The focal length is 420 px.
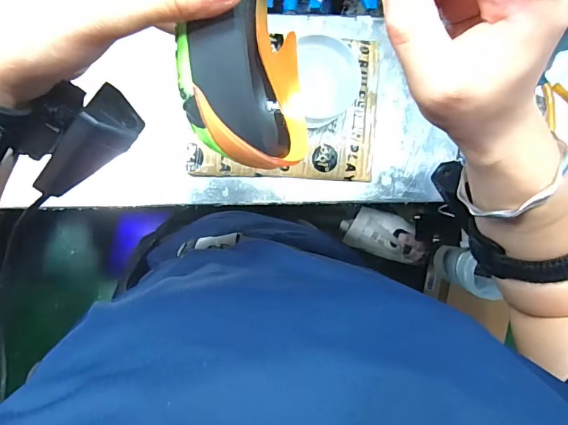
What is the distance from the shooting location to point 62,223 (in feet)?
4.092

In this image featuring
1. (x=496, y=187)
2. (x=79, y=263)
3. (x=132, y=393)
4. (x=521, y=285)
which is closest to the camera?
(x=132, y=393)

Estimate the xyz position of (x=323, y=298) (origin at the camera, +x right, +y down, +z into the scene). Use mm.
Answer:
(20, 43, 213)

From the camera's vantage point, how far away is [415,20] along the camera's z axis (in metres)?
0.164

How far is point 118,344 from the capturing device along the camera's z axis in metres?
0.174

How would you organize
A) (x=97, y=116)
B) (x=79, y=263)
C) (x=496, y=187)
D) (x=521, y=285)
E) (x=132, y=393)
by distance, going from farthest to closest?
(x=79, y=263), (x=521, y=285), (x=496, y=187), (x=97, y=116), (x=132, y=393)

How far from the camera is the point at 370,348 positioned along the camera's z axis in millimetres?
179

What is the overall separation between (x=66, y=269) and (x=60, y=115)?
4.003 ft

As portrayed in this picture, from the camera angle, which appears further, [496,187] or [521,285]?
[521,285]

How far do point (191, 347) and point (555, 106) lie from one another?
60.1 cm

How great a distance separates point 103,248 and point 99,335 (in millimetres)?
1220

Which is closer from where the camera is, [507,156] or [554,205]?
[507,156]

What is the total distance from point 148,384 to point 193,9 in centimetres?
14.0

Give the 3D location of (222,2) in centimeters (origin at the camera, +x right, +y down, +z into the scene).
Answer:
(-2.3, -7.8, 15.6)

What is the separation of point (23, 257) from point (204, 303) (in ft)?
4.102

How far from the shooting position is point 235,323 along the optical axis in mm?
184

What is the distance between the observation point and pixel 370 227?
4.107 feet

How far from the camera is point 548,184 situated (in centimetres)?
22.4

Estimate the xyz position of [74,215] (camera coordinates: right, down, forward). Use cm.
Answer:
(-63.5, 1.0, 125.9)

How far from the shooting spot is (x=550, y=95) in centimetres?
57.2

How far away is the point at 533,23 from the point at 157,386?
19.2 cm

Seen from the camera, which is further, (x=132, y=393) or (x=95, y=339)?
(x=95, y=339)

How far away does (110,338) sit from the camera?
178 millimetres
